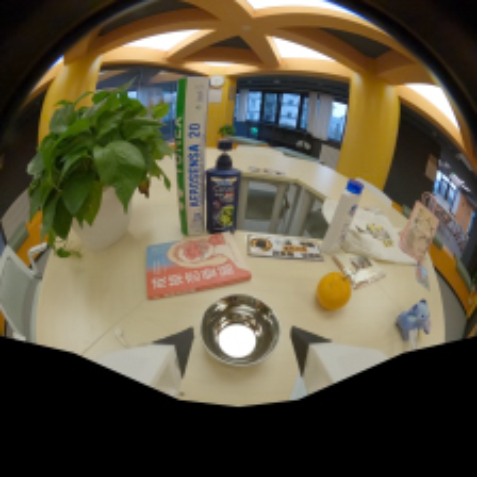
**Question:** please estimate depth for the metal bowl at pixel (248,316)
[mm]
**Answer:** ~282 millimetres

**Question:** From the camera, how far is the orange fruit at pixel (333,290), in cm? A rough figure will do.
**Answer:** ~30 centimetres

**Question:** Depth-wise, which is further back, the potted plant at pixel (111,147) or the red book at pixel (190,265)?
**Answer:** the red book

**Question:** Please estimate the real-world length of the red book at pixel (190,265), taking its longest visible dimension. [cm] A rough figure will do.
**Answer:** ~20 centimetres

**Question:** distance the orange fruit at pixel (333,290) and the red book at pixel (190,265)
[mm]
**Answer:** ~288 millimetres

